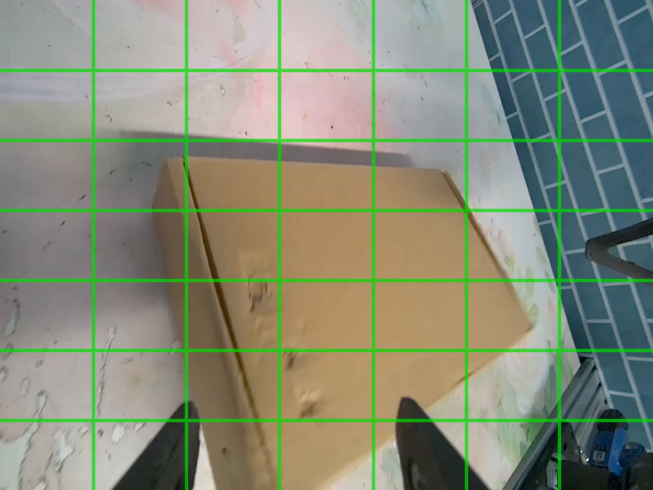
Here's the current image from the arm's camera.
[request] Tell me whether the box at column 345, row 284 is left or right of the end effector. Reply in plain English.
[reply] Confirmed: right.
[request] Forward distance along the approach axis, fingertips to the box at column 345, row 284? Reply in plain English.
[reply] Approx. 10.2 centimeters.
